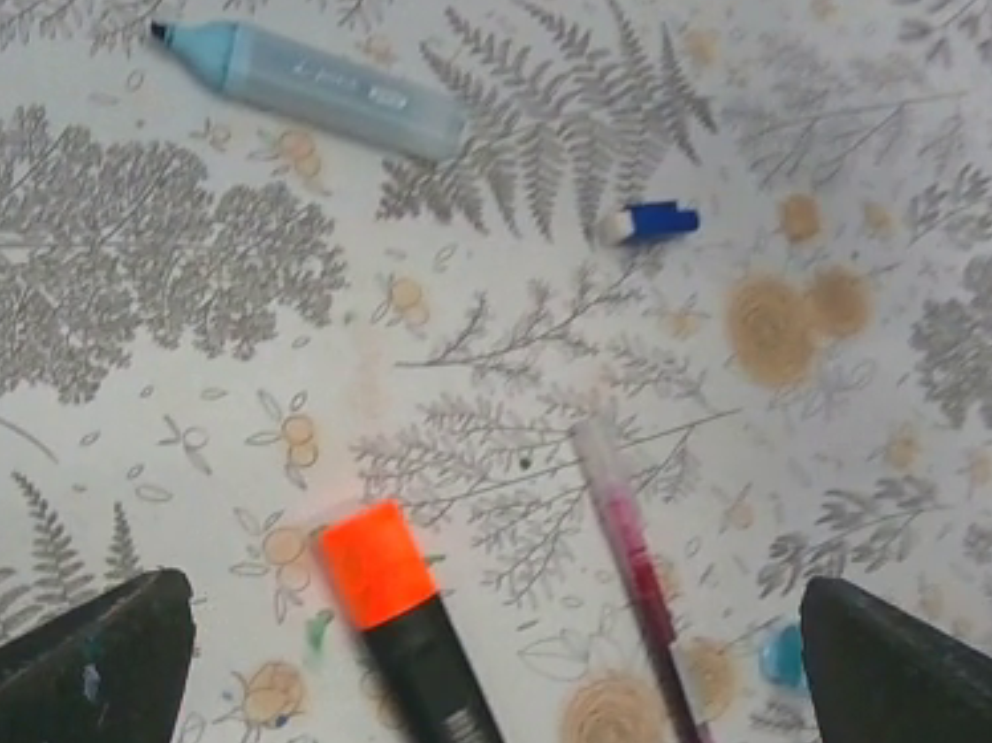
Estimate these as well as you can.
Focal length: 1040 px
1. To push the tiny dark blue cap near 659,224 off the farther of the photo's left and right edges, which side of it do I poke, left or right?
Right.
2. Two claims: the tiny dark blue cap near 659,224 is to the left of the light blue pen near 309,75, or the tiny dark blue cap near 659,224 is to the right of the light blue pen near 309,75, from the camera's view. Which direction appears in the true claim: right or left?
Right.
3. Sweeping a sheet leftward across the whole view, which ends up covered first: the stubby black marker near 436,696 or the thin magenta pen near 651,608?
The thin magenta pen.
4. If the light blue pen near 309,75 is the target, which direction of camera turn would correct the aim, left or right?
Left.
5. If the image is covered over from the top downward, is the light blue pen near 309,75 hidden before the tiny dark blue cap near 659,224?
Yes.
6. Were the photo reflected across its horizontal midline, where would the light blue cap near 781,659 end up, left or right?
Right.
